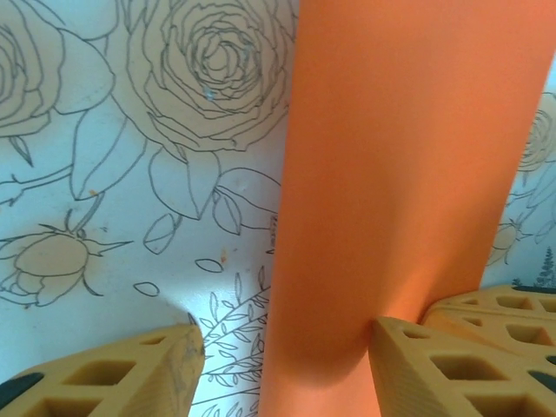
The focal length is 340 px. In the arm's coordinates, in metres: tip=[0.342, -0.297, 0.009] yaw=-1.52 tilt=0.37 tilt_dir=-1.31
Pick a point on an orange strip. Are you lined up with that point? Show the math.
Orange strip: pixel (391, 174)
Going straight down, the gripper lands at: (277, 328)
Offset right in the image: about 0.031 m
Offset up in the image: about 0.042 m
Image right, in the arm's axes = (cos(yaw), sin(yaw)) = (cos(-1.52), sin(-1.52)) = (0.051, -0.999)
Image up, in the arm's axes = (-sin(yaw), cos(yaw)) = (0.999, 0.051)
Move = offset right * image right + offset up * image up = 0.031 * (0.051, -0.999) + 0.042 * (0.999, 0.051) = (0.044, -0.029) m
Target = tip + move = (0.342, -0.297) + (0.044, -0.029) = (0.386, -0.326) m
Length of the move = sqrt(0.044^2 + (-0.029)^2) = 0.053 m
Lined up (within 0.02 m)? 0.053 >= 0.02, so no
